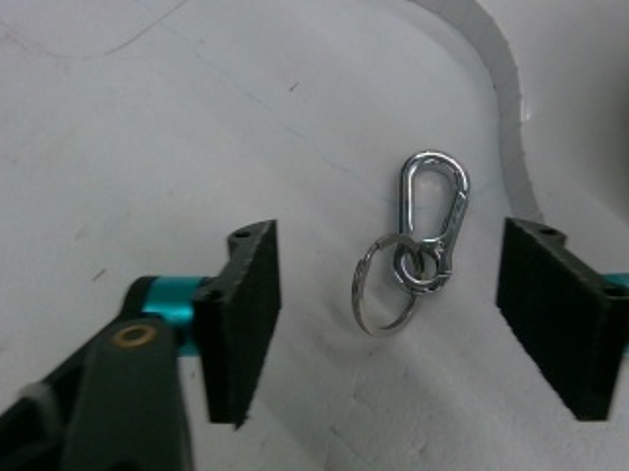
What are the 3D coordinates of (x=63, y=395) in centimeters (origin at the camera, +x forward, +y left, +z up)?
(6.4, 3.6, -2.3)

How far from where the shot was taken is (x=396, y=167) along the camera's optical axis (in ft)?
0.463

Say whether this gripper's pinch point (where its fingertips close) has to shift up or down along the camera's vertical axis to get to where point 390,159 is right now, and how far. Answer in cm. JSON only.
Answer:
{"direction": "up", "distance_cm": 3.4}

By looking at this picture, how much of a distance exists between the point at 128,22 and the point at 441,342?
0.154 metres

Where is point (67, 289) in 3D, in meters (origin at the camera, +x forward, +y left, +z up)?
(0.132, 0.073, -0.016)

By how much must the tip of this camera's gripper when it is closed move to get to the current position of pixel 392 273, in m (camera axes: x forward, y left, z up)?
(0.021, -0.007, -0.003)

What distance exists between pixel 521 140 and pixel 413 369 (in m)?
0.080

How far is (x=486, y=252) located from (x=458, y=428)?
5.4 cm

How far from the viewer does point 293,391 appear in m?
0.124

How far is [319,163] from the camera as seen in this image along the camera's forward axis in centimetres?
14.2

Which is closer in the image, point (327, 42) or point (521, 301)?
point (521, 301)

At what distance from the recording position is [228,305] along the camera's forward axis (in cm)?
6.8

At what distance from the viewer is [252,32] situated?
15.6cm

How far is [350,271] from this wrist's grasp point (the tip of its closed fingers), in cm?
2.2

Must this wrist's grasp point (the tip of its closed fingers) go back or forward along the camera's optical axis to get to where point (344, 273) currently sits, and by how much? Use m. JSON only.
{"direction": "forward", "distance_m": 0.021}

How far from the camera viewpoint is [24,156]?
144 millimetres

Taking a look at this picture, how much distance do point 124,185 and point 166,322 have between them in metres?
0.086

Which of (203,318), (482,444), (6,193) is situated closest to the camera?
(203,318)

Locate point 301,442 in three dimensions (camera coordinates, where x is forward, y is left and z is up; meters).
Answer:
(0.120, 0.003, -0.058)

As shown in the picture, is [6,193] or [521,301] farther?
[6,193]

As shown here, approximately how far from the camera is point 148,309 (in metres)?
0.077

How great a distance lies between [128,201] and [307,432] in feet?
0.294

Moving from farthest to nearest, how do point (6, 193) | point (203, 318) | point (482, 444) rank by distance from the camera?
point (6, 193) > point (482, 444) > point (203, 318)

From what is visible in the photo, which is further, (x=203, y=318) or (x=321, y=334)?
(x=321, y=334)

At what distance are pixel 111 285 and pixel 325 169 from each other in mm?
75

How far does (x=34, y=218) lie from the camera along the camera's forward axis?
5.43 inches

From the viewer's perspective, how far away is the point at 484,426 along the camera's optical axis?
0.120 metres
